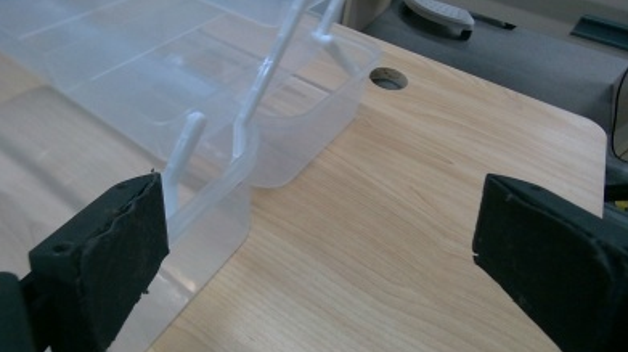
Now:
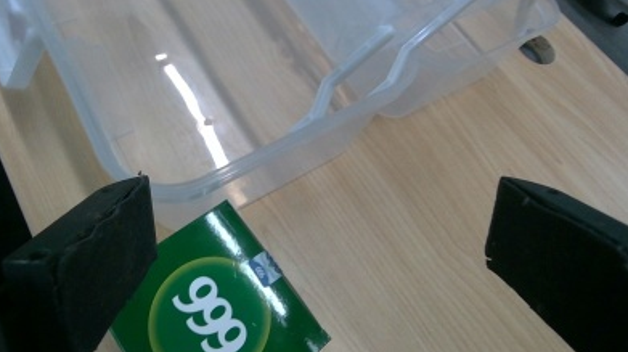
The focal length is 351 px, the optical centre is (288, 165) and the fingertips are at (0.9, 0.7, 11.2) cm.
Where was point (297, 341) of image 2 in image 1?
out of view
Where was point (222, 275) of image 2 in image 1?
out of view
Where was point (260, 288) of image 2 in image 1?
out of view
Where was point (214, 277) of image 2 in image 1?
out of view
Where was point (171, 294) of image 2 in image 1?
out of view
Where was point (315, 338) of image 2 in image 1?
out of view
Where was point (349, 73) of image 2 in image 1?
[182, 166]
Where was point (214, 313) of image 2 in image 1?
out of view
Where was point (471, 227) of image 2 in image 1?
[398, 257]
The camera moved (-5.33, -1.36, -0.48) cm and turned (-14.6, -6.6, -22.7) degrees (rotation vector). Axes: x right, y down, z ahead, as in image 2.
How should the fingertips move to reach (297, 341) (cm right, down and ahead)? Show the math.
In image 1: out of view, so can't triangulate
Depth by eye: about 15.9 cm
Right of the camera = (x - centre x) * depth / focal length = (297 - 288) * 15.9 / 351 = 0.4 cm
Down from the camera = (y - centre y) * depth / focal length = (341 - 165) * 15.9 / 351 = 8.0 cm
Offset = (right, down, depth) - fingertips = (0.4, 8.0, 15.9) - (0.9, 0.7, 11.2) = (-0.5, 7.3, 4.7) cm
Between the fingers? no
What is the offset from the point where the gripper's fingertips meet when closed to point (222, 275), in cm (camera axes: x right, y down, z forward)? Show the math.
In image 1: out of view, so can't triangulate
Depth by eye: about 16.4 cm
Right of the camera = (x - centre x) * depth / focal length = (222 - 288) * 16.4 / 351 = -3.1 cm
Down from the camera = (y - centre y) * depth / focal length = (275 - 165) * 16.4 / 351 = 5.1 cm
Offset = (right, down, depth) - fingertips = (-3.1, 5.1, 16.4) - (0.9, 0.7, 11.2) = (-4.0, 4.4, 5.2) cm
Between the fingers? no
